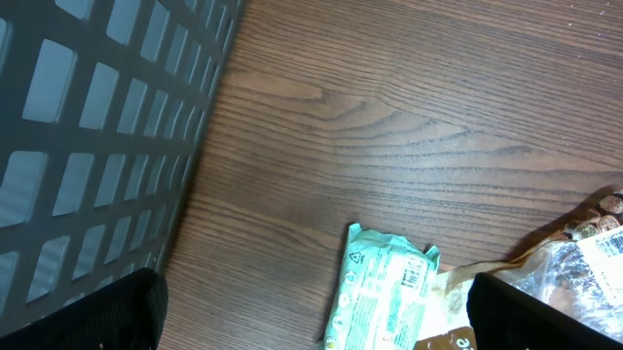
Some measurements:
Prompt: Next: the spot at <236, 19> or the spot at <93, 85>, which is closer to the camera?
Response: spot at <93, 85>

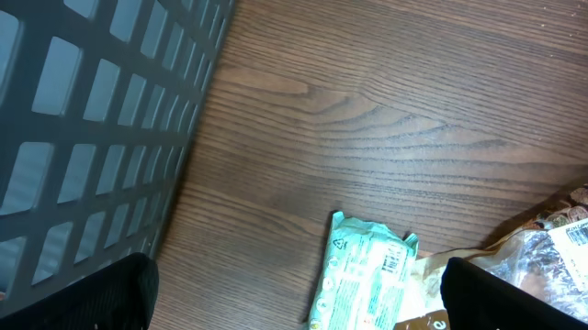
Prompt: Next: the spot at <44, 155> or the spot at <490, 202>, which is closer to the camera?
Response: spot at <44, 155>

